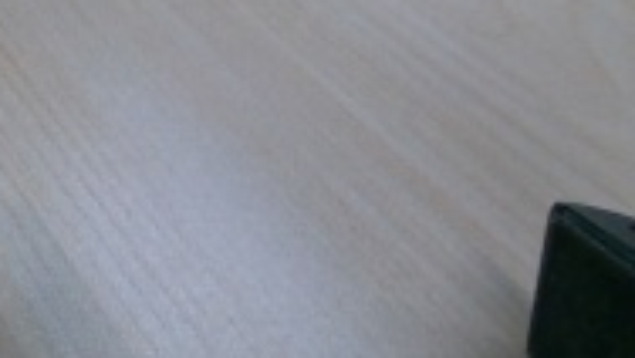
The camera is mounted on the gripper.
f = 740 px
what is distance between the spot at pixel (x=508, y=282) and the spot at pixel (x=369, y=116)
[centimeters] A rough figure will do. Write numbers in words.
three centimetres
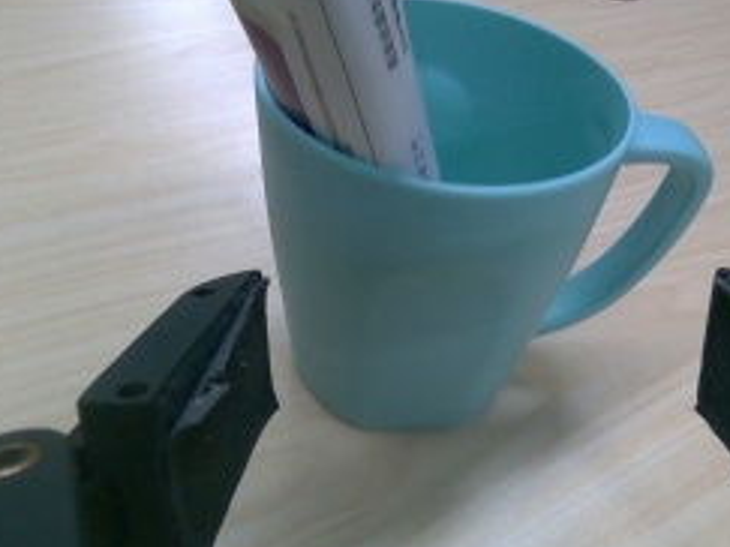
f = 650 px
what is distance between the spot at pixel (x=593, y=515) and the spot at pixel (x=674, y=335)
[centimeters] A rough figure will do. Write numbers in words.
eight centimetres
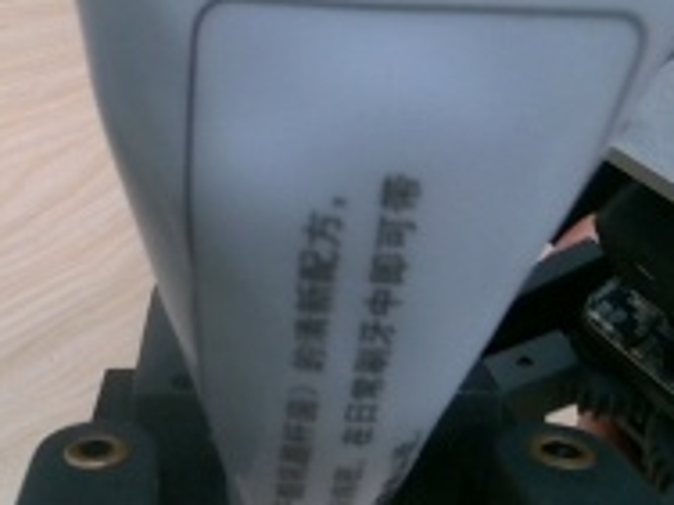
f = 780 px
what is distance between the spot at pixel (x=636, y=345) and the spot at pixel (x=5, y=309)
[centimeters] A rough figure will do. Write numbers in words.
twenty-two centimetres
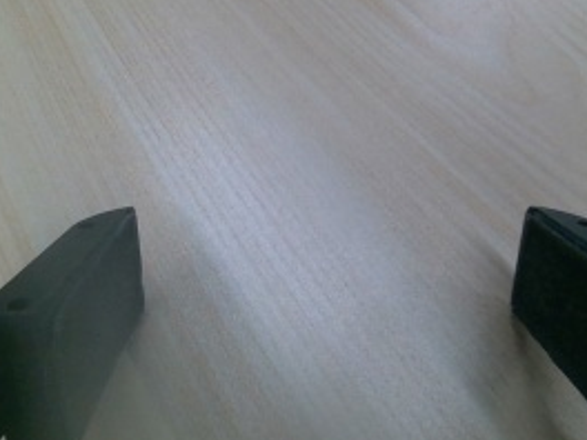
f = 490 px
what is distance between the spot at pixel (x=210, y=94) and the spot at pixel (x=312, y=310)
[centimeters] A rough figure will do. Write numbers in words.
seven centimetres
